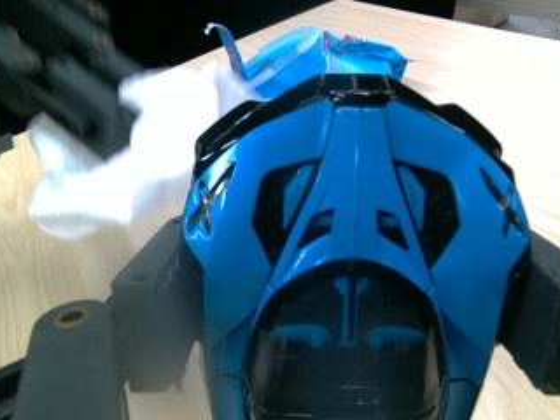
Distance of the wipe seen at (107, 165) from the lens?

12.4 centimetres

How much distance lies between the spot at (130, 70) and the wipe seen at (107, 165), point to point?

3.8 centimetres

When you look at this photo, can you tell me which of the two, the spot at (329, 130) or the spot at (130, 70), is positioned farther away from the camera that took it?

The spot at (130, 70)

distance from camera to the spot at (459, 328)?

6.7 centimetres

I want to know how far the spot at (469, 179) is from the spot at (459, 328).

2.7 centimetres

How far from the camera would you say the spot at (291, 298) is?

6.5 centimetres

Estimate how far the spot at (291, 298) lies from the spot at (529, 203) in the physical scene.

23.2 centimetres

